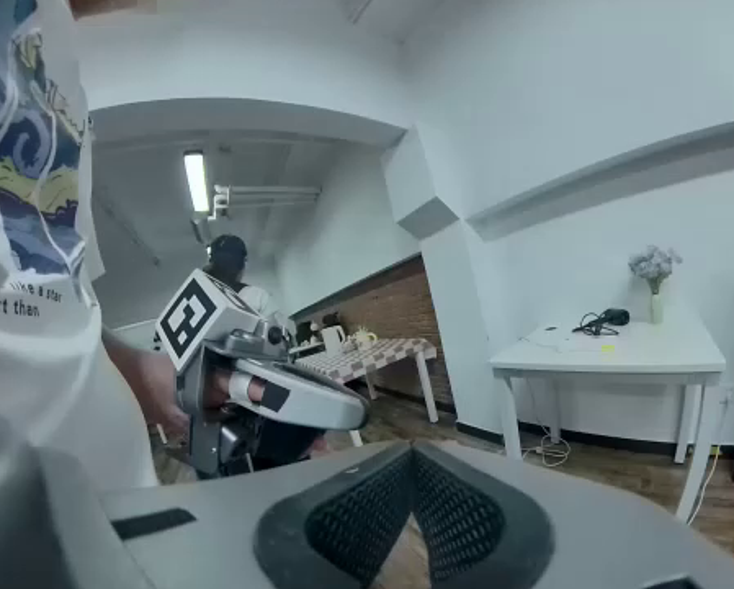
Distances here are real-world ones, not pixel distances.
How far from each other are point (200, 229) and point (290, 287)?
2.17 metres

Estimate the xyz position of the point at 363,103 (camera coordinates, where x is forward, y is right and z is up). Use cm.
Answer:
(133.9, -6.5, 115.1)

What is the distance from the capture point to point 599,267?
0.91 m

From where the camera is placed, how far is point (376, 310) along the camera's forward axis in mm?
2856

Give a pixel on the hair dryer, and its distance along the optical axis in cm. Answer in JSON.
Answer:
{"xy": [608, 319], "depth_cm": 81.4}

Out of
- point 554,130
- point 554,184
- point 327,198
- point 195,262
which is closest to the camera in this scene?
point 554,130

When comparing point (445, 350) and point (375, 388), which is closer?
point (445, 350)

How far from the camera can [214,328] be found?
0.19m

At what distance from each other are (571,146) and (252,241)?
5649mm

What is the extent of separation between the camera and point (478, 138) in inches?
48.77

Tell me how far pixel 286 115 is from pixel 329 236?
206.0 centimetres

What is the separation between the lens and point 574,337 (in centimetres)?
83.0

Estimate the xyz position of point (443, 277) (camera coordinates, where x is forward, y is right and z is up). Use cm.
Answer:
(163.7, 52.1, 12.4)

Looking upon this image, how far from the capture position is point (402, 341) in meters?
2.10

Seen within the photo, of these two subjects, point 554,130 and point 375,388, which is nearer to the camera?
point 554,130

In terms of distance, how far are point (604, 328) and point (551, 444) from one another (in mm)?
887

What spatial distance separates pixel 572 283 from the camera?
103.6 cm

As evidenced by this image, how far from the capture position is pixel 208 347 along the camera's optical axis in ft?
0.60
